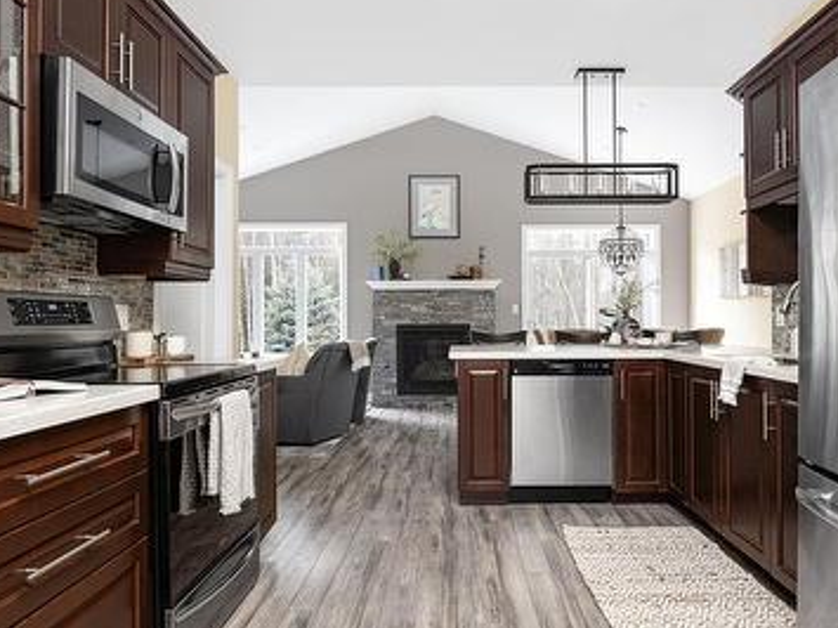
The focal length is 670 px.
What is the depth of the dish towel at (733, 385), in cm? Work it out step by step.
Endpoints: (734, 359), (729, 406)
Physical span ≈ 20.0 cm
Apparent span = sqrt((734 - 729)^2 + (406 - 359)^2) = 47 px
Depth = focal length * physical span / apparent span = 670 * 20.0 / 47 = 285.1 cm
